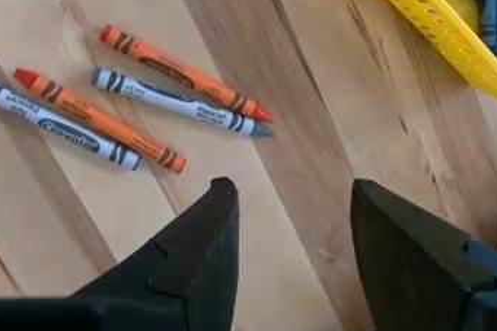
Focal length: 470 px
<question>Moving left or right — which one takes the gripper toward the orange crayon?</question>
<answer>left</answer>
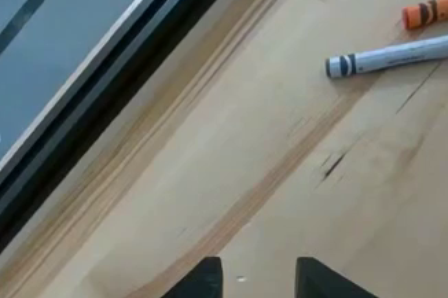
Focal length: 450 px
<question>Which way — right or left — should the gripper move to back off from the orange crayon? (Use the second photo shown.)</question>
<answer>left</answer>
